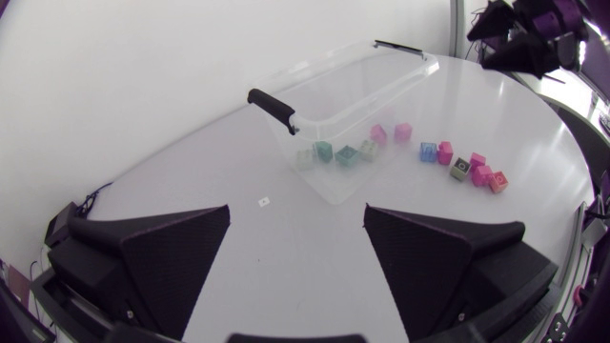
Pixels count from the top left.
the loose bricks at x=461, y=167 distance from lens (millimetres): 303
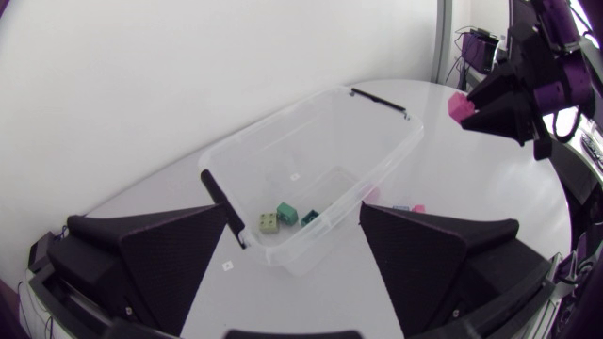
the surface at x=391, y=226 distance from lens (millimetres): 74
